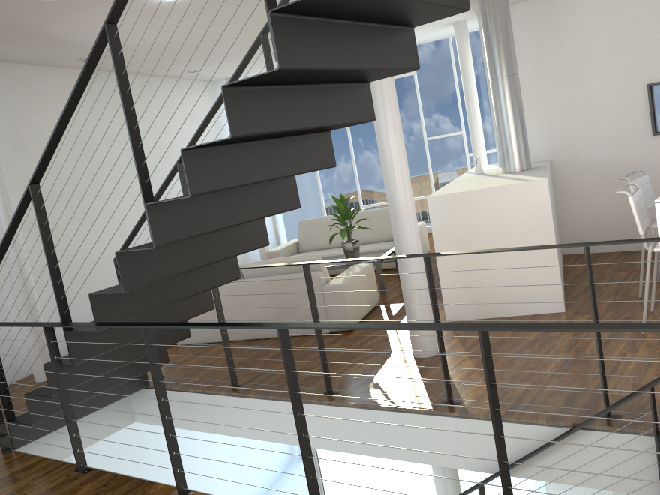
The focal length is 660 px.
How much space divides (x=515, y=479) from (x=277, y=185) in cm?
222

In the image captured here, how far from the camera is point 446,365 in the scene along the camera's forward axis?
3063mm

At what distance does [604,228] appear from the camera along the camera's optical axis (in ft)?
18.6

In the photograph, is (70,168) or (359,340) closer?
(359,340)

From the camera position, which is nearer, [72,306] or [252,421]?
[252,421]

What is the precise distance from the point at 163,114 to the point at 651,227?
5163 mm

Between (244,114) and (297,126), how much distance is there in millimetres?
282

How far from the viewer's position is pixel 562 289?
4369mm

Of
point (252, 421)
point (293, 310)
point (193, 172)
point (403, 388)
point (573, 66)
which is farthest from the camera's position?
point (573, 66)

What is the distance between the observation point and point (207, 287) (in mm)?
3345

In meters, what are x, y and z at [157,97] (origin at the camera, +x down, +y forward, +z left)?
(-1.62, 7.15, 1.86)

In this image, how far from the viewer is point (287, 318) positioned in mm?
4756

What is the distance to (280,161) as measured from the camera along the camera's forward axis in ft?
8.96

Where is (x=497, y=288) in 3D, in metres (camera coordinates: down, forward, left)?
(0.26, 4.30, -1.08)

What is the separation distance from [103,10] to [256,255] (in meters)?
4.89

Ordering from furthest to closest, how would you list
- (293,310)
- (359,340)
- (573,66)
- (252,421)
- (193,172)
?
1. (573,66)
2. (293,310)
3. (359,340)
4. (252,421)
5. (193,172)

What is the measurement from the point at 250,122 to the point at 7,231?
60.0 inches

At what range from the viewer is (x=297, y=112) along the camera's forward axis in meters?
2.44

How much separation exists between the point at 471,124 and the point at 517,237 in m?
3.53

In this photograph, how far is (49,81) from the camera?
5.64 meters

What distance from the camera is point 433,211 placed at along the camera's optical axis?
171 inches

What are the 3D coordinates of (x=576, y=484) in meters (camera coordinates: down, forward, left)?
(0.96, 2.72, -1.00)

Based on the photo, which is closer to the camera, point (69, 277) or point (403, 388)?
point (403, 388)
